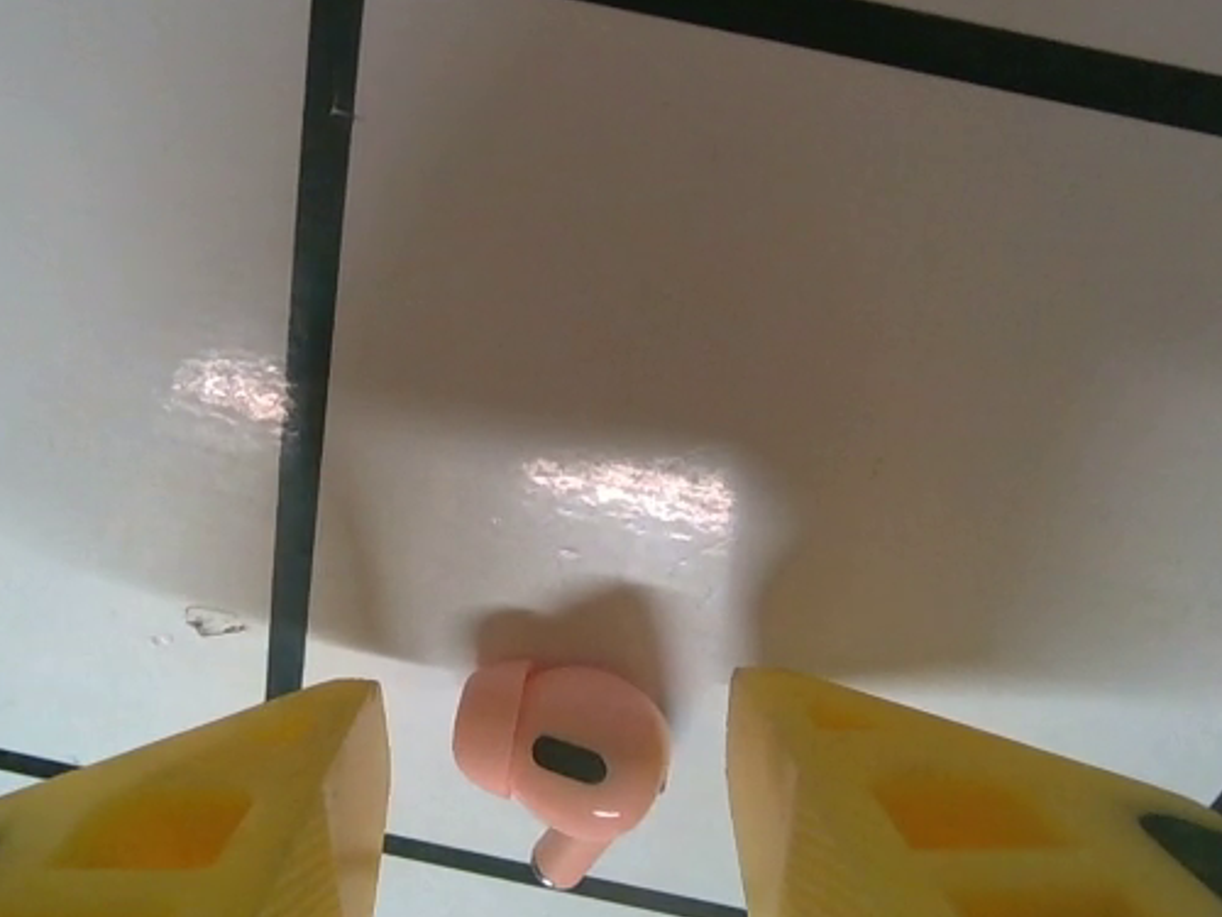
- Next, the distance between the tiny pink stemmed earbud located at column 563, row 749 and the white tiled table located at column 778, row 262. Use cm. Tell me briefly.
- Approximately 5.0 cm.
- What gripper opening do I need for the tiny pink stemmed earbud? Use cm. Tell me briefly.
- Around 1.7 cm, I'd say.
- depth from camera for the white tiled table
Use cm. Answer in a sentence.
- I'd say 7.7 cm.
